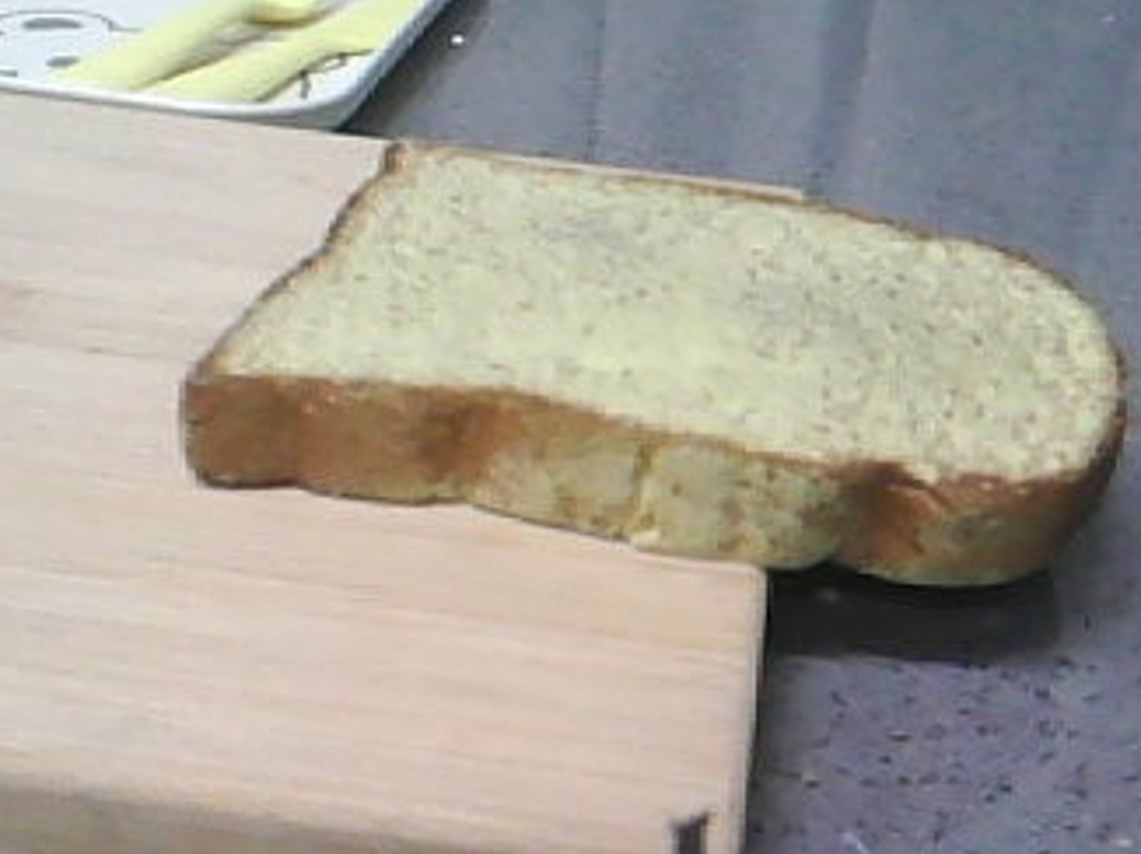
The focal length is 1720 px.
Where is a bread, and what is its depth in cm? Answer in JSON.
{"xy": [677, 365], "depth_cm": 27.6}
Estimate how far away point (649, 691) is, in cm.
23.0
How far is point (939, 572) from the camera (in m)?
0.26
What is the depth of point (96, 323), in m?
0.31
